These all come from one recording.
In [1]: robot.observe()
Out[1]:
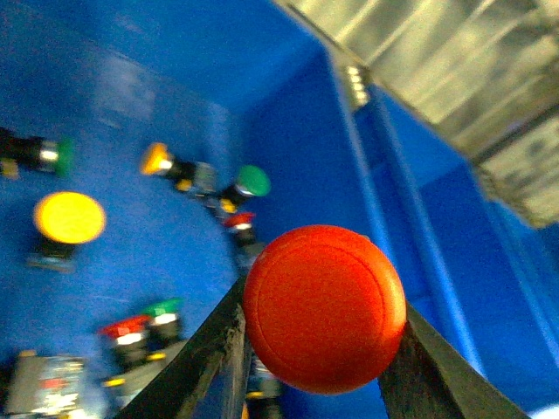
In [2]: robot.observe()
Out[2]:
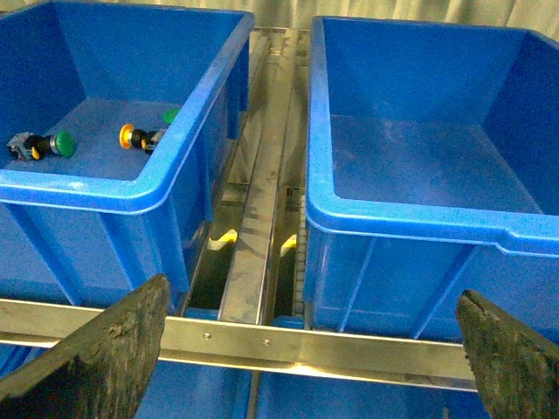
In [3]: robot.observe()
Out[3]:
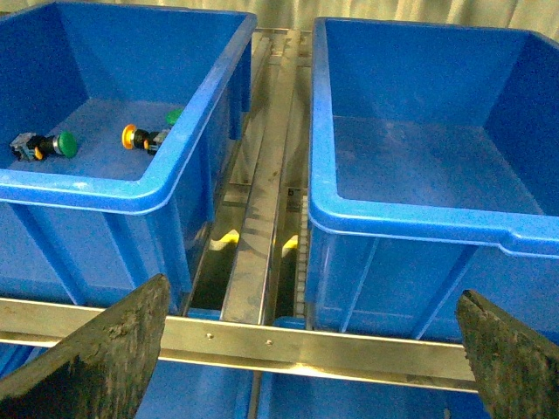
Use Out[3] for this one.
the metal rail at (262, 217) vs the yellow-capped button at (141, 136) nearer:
the metal rail
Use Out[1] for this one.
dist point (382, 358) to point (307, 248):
0.03 meters
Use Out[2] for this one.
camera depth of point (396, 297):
0.28 meters
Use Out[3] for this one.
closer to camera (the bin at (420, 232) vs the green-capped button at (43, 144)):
the bin
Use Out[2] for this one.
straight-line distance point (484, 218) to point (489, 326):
0.14 meters
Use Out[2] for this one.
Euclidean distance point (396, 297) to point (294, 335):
0.09 meters
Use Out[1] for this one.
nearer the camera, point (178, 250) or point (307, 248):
point (307, 248)
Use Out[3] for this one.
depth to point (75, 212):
0.24 meters
